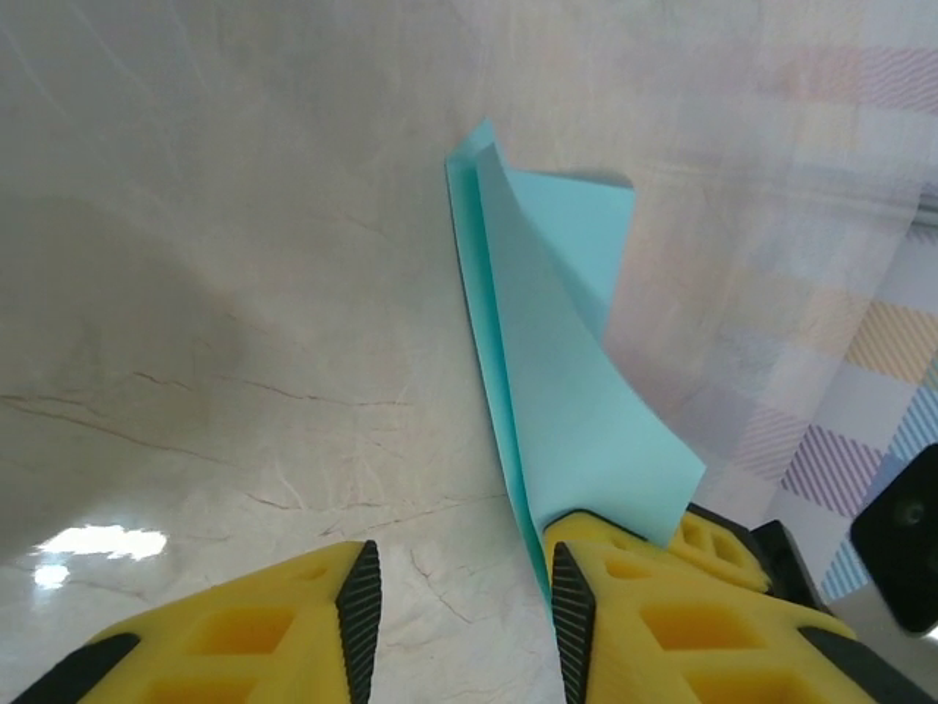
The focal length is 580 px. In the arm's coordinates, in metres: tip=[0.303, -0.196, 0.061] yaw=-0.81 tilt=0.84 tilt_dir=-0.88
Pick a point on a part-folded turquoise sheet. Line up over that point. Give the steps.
Part-folded turquoise sheet: at (578, 421)
Going straight down, the gripper lands at: (310, 459)
Error right in the image ≈ 0.057 m
Error up in the image ≈ -0.009 m, ignoring height (the point only appears above the landing spot because of the viewpoint)
Image right, in the arm's axes = (cos(yaw), sin(yaw)) = (cos(-0.81), sin(-0.81)) = (0.689, -0.724)
Image up, in the arm's axes = (-sin(yaw), cos(yaw)) = (0.724, 0.689)
Move = error right × image right + error up × image up = 0.057 × (0.689, -0.724) + (-0.009) × (0.724, 0.689) = (0.033, -0.047) m
New position = tip + move = (0.303, -0.196) + (0.033, -0.047) = (0.336, -0.243) m
Length of the move = √(0.033² + (-0.047)²) = 0.057 m
Lined up before moving (within 0.02 m)? 0.057 ≥ 0.02, so no
